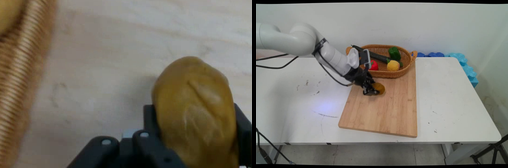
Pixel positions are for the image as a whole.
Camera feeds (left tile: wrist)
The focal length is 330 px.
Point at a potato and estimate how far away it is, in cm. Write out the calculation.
Position in the image: (197, 113)
Edge pixels: (156, 118), (234, 112)
Apparent size = sqrt((234 - 156)^2 + (118 - 112)^2) = 78 px
Physical size ≈ 3.9 cm
Distance from the camera = focal length * physical size / apparent size = 330 * 3.9 / 78 = 16.5 cm
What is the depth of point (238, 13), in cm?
27.8
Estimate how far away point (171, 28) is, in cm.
28.0
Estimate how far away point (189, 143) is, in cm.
15.8
